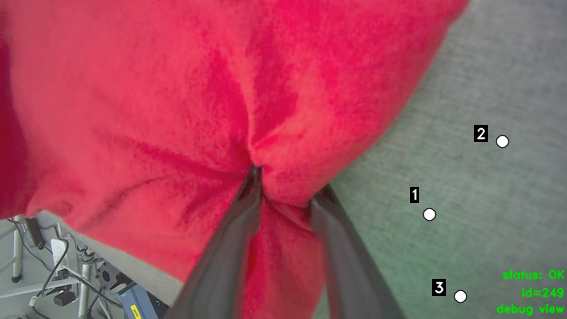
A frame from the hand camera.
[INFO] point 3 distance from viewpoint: 71 mm
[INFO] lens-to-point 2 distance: 57 mm
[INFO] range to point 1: 68 mm
